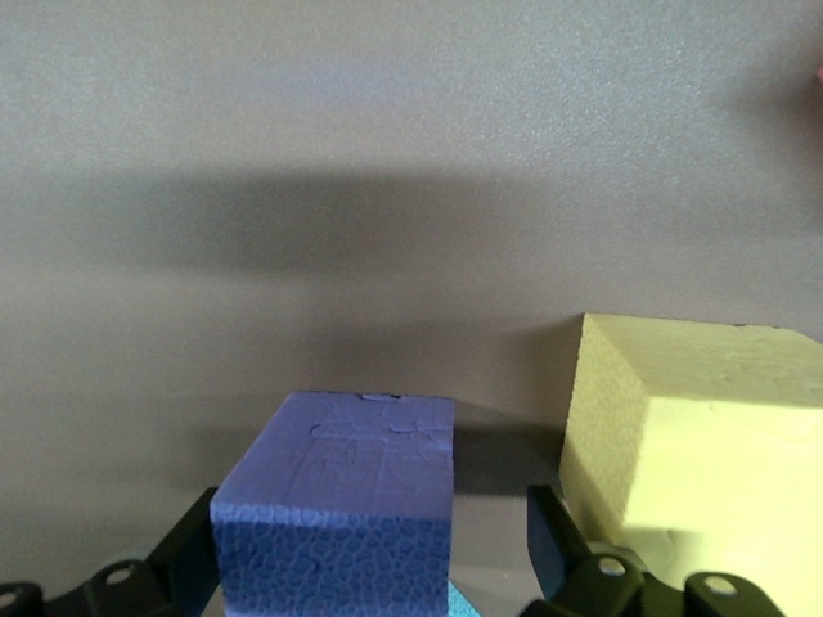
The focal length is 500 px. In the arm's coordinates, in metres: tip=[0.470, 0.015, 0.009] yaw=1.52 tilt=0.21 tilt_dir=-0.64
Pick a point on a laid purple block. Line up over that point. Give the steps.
Laid purple block: at (332, 513)
Where the gripper would land: (381, 491)
Offset right in the picture ≈ -0.002 m
Offset up in the picture ≈ 0.028 m (measured in the arm's xy plane; from this camera angle, the point appears below the landing spot)
Picture right, in the arm's axes = (cos(yaw), sin(yaw)) = (cos(1.52), sin(1.52)) = (0.051, 0.999)
Picture up, in the arm's axes = (-sin(yaw), cos(yaw)) = (-0.999, 0.051)
Move = offset right * picture right + offset up * picture up = -0.002 * (0.051, 0.999) + 0.028 * (-0.999, 0.051) = (-0.028, -0.001) m
Goal = tip + move = (0.470, 0.015) + (-0.028, -0.001) = (0.442, 0.014) m
Distance to move = sqrt((-0.028)^2 + (-0.001)^2) = 0.028 m
Lined up already (within 0.02 m)? 0.028 >= 0.02, so no
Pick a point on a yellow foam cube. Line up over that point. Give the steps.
Yellow foam cube: at (692, 456)
Where the gripper would land: (381, 491)
Offset right in the picture ≈ 0.073 m
Offset up in the picture ≈ 0.047 m
Picture right, in the arm's axes = (cos(yaw), sin(yaw)) = (cos(1.52), sin(1.52)) = (0.051, 0.999)
Picture up, in the arm's axes = (-sin(yaw), cos(yaw)) = (-0.999, 0.051)
Move = offset right * picture right + offset up * picture up = 0.073 * (0.051, 0.999) + 0.047 * (-0.999, 0.051) = (-0.043, 0.075) m
Goal = tip + move = (0.470, 0.015) + (-0.043, 0.075) = (0.427, 0.090) m
Distance to move = sqrt((-0.043)^2 + 0.075^2) = 0.086 m
Lined up already (within 0.02 m)? 0.086 >= 0.02, so no
